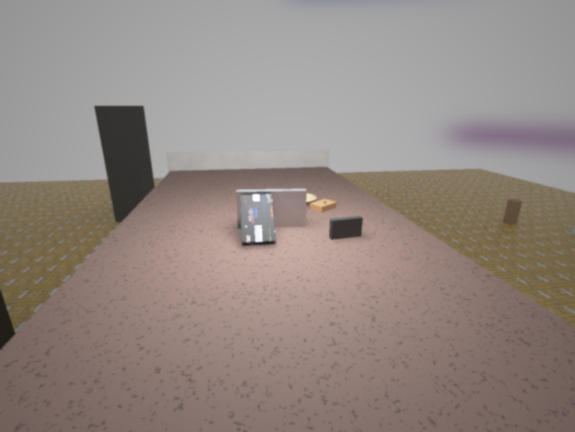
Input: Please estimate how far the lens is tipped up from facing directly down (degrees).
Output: 71°
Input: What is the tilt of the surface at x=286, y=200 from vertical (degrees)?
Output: 0°
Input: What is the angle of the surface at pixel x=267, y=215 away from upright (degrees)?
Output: 51°
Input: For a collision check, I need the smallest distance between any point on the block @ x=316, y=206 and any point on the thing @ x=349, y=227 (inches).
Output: 8.6in
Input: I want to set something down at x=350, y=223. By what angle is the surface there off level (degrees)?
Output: 89°
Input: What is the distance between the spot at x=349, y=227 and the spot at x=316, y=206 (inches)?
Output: 10.2in
